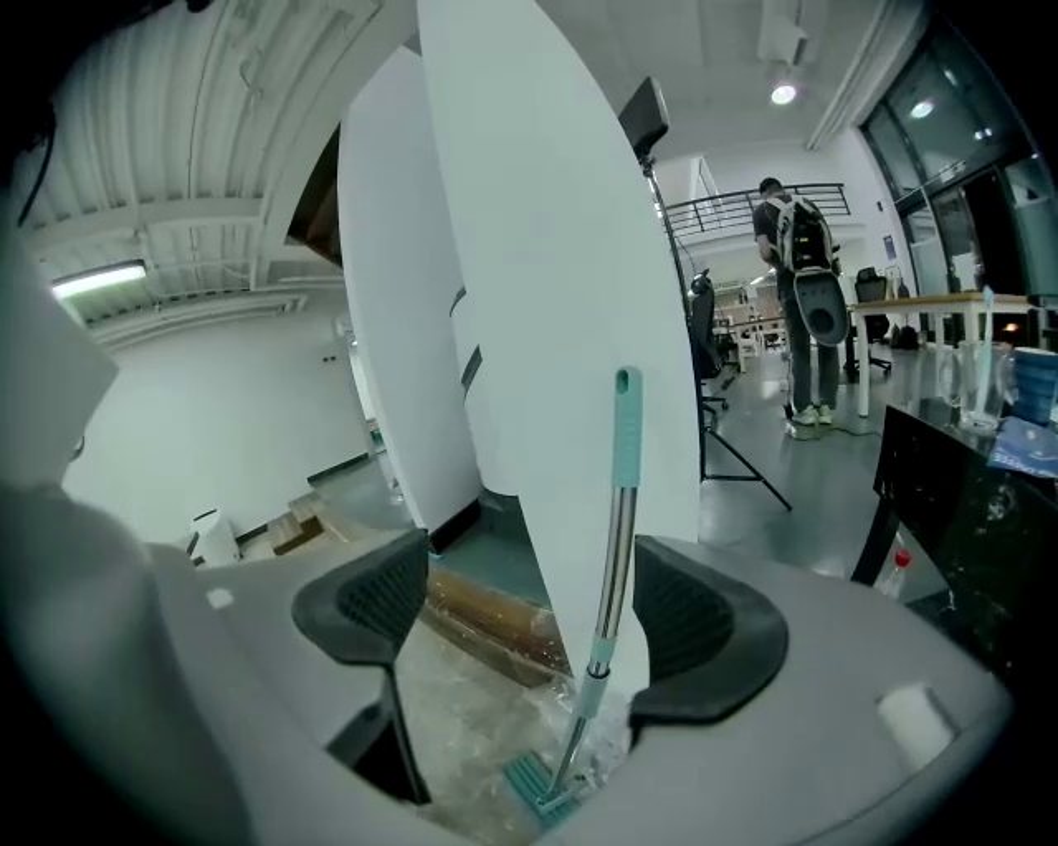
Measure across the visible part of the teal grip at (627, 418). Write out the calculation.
Actual size ≈ 9.7 cm
Edge pixels: (626, 486), (629, 367)
Size in pixels = sqrt((629 - 626)^2 + (486 - 367)^2) = 119 px
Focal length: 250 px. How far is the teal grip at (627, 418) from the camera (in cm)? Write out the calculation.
Depth = focal length * actual size / size in pixels = 250 * 9.7 / 119 = 20.4 cm
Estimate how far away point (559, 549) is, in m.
0.299
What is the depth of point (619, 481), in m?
0.195
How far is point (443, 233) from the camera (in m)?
1.146
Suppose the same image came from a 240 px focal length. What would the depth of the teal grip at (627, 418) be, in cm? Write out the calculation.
Depth = focal length * actual size / size in pixels = 240 * 9.7 / 119 = 19.6 cm
